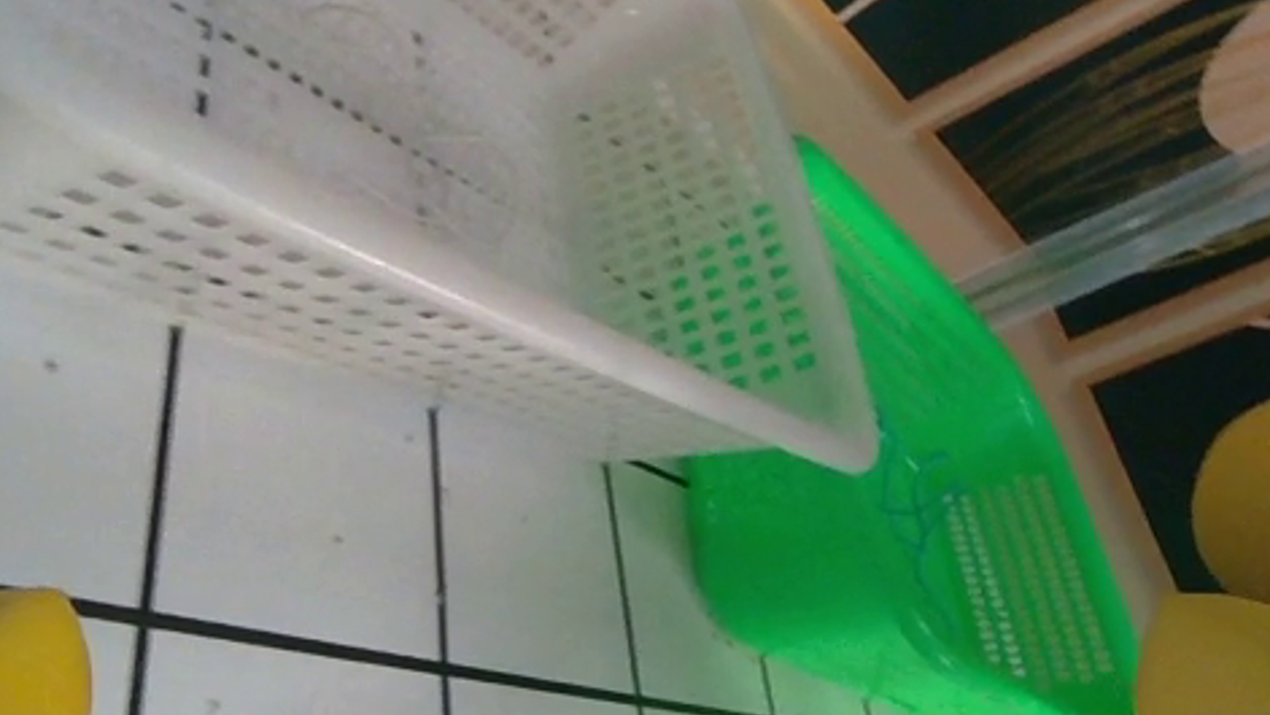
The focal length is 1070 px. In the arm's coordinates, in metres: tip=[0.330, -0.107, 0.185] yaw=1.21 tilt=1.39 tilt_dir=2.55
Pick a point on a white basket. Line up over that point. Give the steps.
White basket: pixel (319, 55)
Spot straight below the gripper: below the image
Offset right in the image ~ 0.036 m
Offset up in the image ~ 0.299 m
Image right, in the arm's axes = (cos(yaw), sin(yaw)) = (cos(1.21), sin(1.21)) = (0.353, 0.936)
Image up, in the arm's axes = (-sin(yaw), cos(yaw)) = (-0.936, 0.353)
Move = offset right * image right + offset up * image up = 0.036 * (0.353, 0.936) + 0.299 * (-0.936, 0.353) = (-0.267, 0.139) m
New position = tip + move = (0.330, -0.107) + (-0.267, 0.139) = (0.063, 0.032) m
Distance to move = sqrt((-0.267)**2 + 0.139**2) = 0.301 m
Lined up before the move (within 0.02 m)? 0.301 >= 0.02, so no
